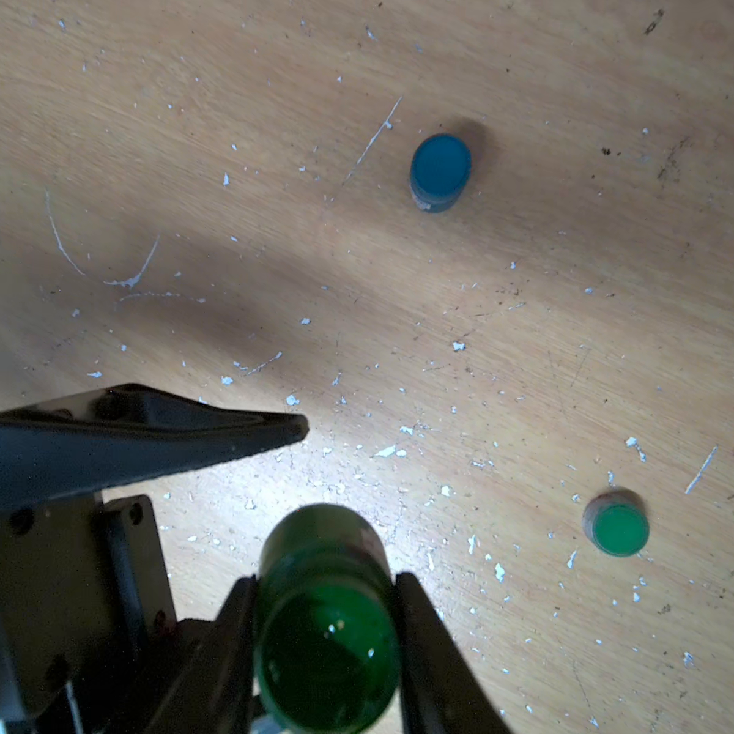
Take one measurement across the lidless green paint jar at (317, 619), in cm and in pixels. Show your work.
Physical span: about 2.7 cm
Edge pixels: (254, 619), (392, 619)
Span in pixels = 392 - 254 = 138 px
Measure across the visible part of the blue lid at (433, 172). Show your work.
Physical span: about 3.3 cm
Edge pixels: (410, 172), (470, 172)
Span in pixels = 470 - 410 = 60 px
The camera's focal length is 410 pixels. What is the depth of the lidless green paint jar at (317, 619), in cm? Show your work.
Depth = focal length * physical span / span in pixels = 410 * 2.7 / 138 = 8.0 cm
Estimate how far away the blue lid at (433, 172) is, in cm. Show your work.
Depth = focal length * physical span / span in pixels = 410 * 3.3 / 60 = 22.6 cm
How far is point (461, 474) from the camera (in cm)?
27.5
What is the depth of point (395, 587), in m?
0.092
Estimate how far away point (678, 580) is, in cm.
25.9
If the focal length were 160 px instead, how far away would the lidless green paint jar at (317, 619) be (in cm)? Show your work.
Depth = focal length * physical span / span in pixels = 160 * 2.7 / 138 = 3.1 cm
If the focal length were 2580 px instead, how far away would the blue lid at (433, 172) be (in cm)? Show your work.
Depth = focal length * physical span / span in pixels = 2580 * 3.3 / 60 = 141.9 cm
